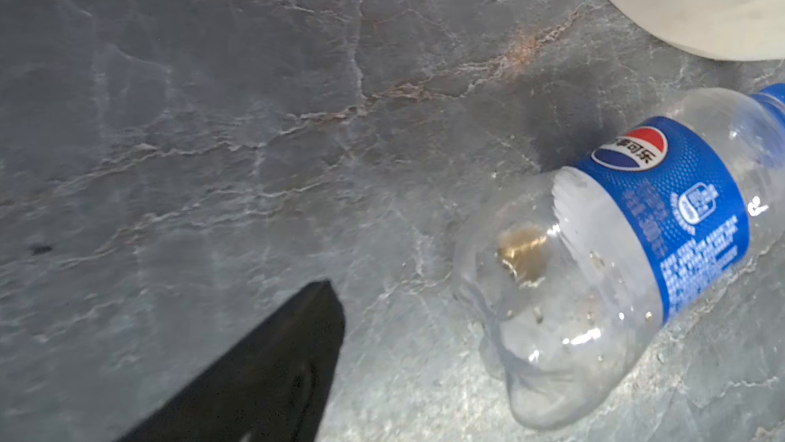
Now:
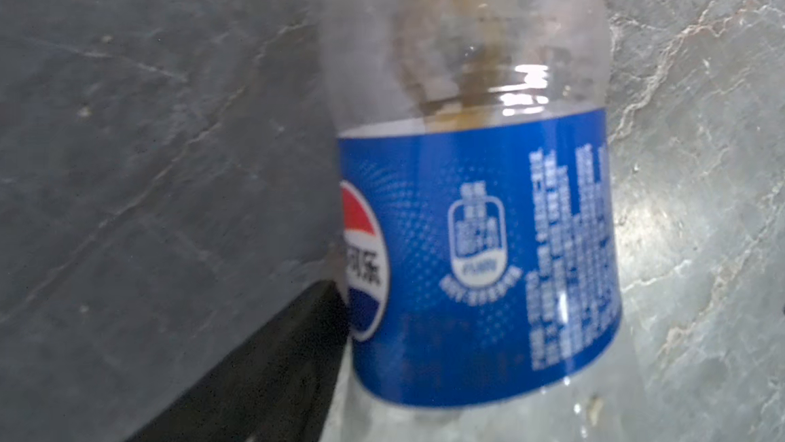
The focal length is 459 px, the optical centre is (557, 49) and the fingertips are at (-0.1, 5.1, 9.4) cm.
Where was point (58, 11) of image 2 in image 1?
[496, 117]
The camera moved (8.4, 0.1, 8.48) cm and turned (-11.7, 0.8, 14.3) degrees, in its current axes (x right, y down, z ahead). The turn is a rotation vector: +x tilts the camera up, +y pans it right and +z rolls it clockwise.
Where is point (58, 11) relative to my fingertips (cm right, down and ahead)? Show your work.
Same point in image 1: (496, 117)
Lens distortion: small
Without the rotation = (496, 117) rotated by (11.7, -0.8, -14.3) degrees = (497, 37)
Disparity in x = 497 - 58 = 439 px
Pixels from centre = 497 - 557 = -60 px
Depth = (focal length * move right - pixels from centre * move ahead) / disparity = (459 * 8.4 - (-60) * 8.48) / 439 = (3855.6 - (-508.8)) / 439 = 4364.4 / 439 = 9.9 cm
Right of the camera = (x - centre x) * depth / focal length = (58 - 557) * 9.9 / 459 = -10.8 cm
Down from the camera = (y - centre y) * depth / focal length = (11 - 49) * 9.9 / 459 = -0.8 cm
Offset = (right, down, depth) - fingertips = (-10.8, -0.8, 9.9) - (-0.1, 5.1, 9.4) = (-10.7, -5.9, 0.5) cm
Would closing now pinch that exact spot? no
